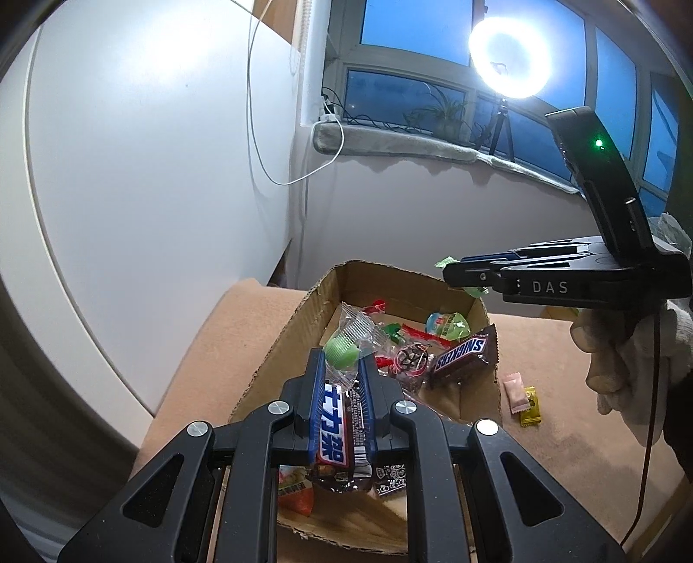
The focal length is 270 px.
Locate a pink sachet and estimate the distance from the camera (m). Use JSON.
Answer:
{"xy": [514, 392], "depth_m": 0.228}

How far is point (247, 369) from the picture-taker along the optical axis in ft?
0.824

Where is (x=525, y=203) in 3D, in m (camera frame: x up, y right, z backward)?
(0.247, 0.539, -0.616)

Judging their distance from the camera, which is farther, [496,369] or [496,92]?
[496,92]

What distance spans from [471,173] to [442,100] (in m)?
0.750

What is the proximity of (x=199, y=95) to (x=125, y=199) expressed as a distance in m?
0.139

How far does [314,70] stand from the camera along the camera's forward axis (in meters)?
0.571

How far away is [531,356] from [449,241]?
49.6cm

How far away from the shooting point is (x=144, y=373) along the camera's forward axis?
0.184m

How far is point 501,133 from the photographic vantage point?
605 millimetres

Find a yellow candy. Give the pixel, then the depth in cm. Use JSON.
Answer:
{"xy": [533, 411], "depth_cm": 20.5}

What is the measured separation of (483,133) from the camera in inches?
24.05

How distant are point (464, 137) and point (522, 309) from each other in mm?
846

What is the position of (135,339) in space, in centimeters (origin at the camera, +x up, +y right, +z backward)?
(-4.3, -17.2, -17.3)

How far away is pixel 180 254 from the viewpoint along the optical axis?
0.235m

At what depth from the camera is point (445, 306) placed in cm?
29.1

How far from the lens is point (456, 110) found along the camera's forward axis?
3.137 ft

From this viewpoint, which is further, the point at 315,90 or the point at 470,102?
the point at 470,102

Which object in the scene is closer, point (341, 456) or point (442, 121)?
point (341, 456)
